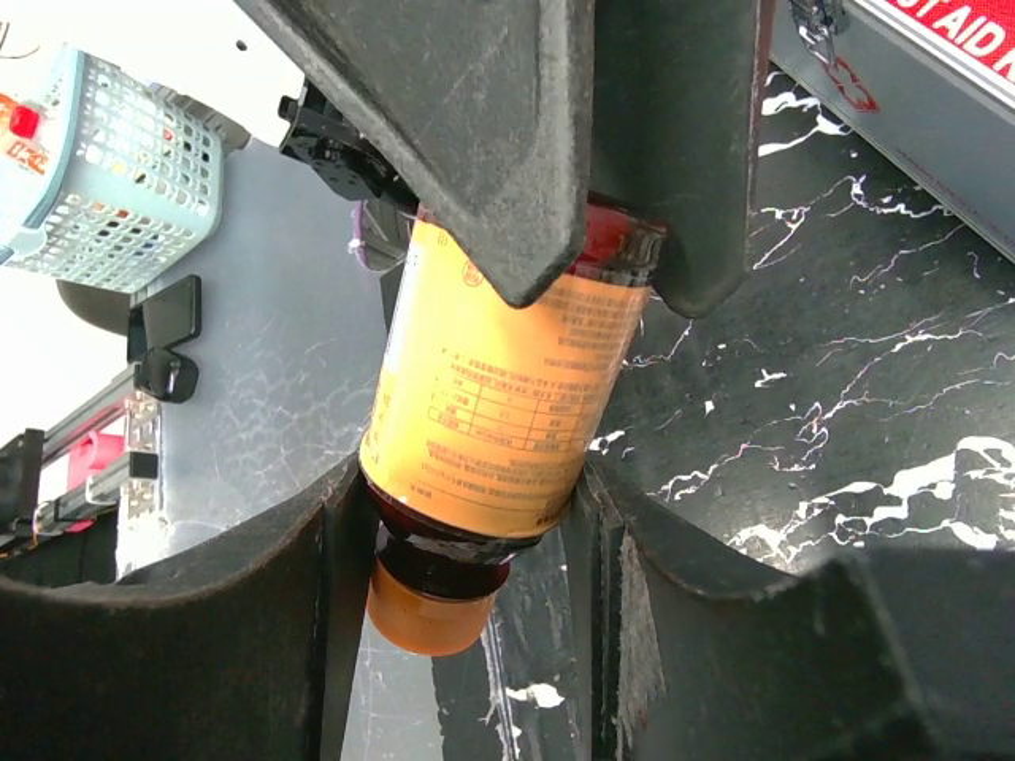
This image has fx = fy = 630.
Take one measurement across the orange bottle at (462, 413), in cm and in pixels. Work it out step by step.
Physical span ≈ 4.0 cm
Endpoints: (378, 393), (587, 445)
Span in the image = √((587 - 378)² + (445 - 393)²) = 215 px
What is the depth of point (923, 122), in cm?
24.6
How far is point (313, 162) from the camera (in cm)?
39.3
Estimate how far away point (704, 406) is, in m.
0.343
